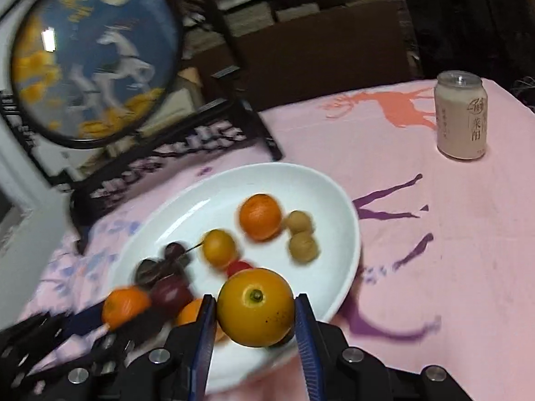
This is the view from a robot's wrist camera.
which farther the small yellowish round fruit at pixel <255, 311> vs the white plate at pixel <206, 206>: the white plate
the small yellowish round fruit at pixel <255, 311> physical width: 0.033 metres
